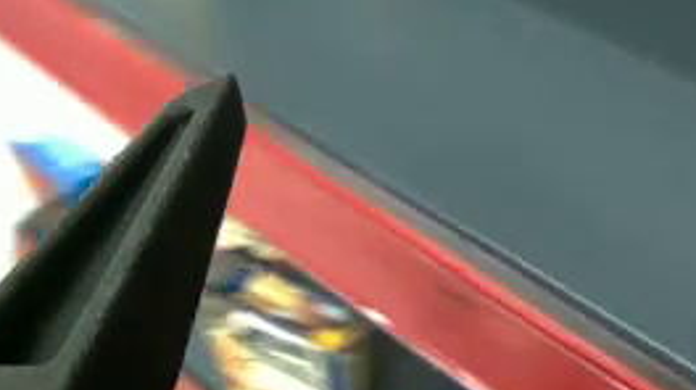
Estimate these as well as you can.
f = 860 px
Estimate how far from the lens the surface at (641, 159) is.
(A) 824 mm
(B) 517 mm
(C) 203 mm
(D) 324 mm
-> D
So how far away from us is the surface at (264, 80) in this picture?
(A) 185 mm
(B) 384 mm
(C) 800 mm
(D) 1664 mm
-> B
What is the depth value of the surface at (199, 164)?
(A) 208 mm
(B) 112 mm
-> B
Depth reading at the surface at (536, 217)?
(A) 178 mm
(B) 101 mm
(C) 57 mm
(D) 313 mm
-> D
